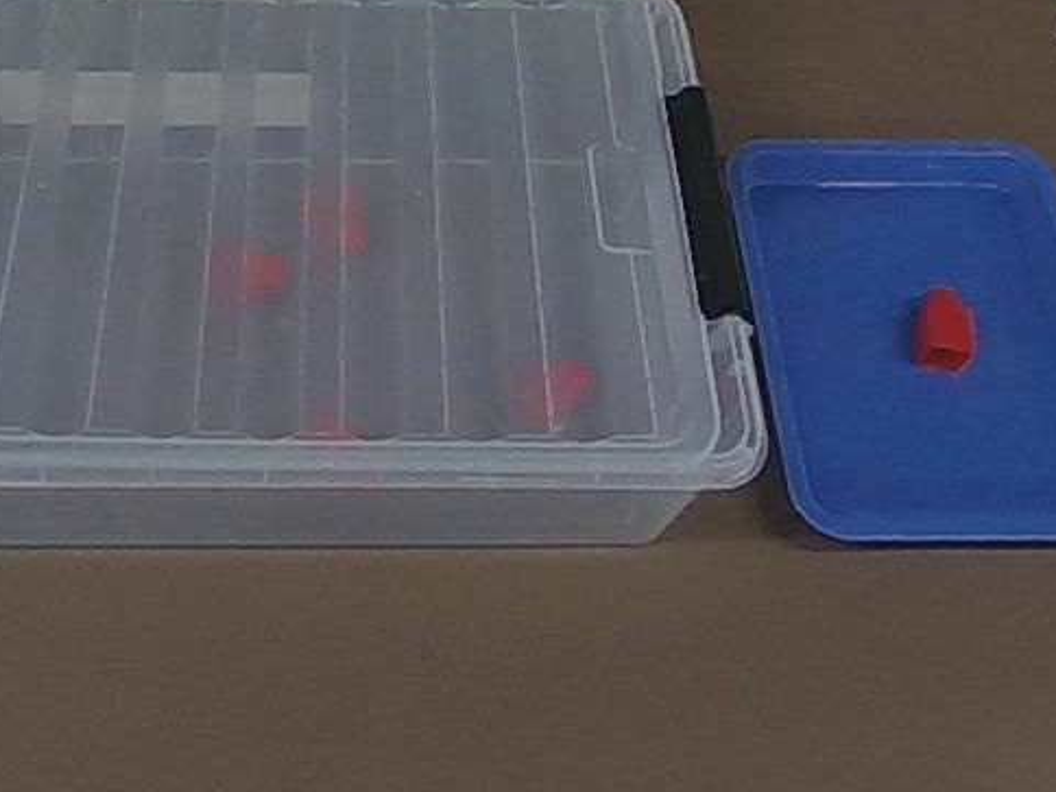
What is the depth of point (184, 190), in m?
0.86
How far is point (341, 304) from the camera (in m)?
0.81
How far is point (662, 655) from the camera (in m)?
0.87
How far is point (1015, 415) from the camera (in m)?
0.97
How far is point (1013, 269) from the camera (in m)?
1.04
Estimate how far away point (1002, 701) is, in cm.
85.5
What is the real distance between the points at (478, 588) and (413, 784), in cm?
13.1
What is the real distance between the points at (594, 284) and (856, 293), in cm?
30.6
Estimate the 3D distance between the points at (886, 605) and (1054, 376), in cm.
23.5
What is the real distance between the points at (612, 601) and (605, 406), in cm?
18.2
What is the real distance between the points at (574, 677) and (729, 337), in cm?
24.6
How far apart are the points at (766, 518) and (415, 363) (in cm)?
30.6
